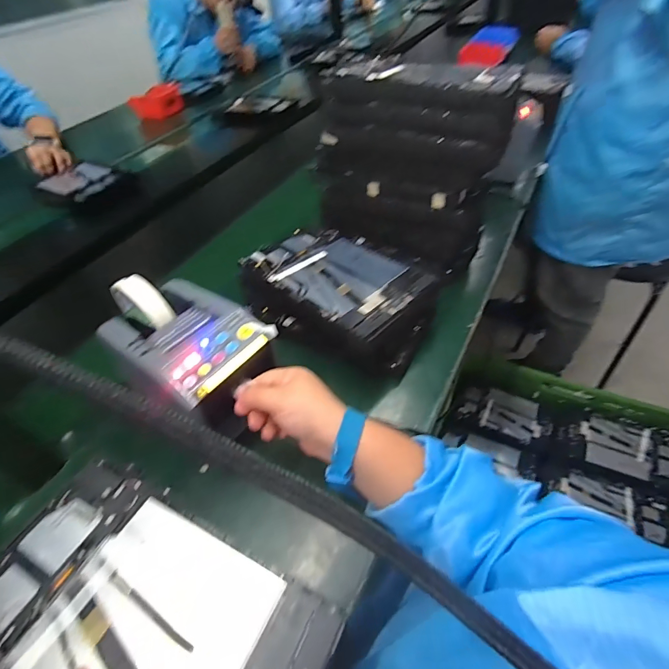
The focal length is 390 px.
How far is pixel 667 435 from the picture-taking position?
37.35 inches

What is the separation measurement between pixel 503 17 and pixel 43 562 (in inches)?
86.48

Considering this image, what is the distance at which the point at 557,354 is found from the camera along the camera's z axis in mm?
1173

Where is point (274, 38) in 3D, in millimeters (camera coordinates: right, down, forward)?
(-256, -1253, 1641)

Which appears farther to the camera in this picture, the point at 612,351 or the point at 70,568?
the point at 612,351

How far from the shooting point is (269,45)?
164.8cm

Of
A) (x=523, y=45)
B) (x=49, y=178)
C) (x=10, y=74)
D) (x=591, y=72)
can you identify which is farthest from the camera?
(x=523, y=45)

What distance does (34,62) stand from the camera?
111.7cm

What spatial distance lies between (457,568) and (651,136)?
0.746 metres

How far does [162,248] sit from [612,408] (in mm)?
1283

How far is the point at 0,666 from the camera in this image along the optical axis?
0.228 metres

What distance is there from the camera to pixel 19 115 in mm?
1136

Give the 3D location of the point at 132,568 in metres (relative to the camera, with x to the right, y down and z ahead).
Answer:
(-0.138, 0.160, 0.265)

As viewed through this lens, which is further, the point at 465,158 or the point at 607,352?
the point at 607,352

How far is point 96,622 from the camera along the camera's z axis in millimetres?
246

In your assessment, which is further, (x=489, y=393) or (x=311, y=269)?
(x=489, y=393)

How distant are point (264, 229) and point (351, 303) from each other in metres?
0.420

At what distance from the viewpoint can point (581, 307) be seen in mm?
982

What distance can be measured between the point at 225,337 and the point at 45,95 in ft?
4.208

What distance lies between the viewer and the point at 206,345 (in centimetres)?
36.3

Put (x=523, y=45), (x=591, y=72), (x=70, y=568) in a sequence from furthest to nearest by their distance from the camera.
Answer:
(x=523, y=45) > (x=591, y=72) > (x=70, y=568)

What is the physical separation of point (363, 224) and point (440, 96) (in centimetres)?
21.9

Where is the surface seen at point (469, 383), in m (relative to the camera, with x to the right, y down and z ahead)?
(0.387, 0.141, 1.114)
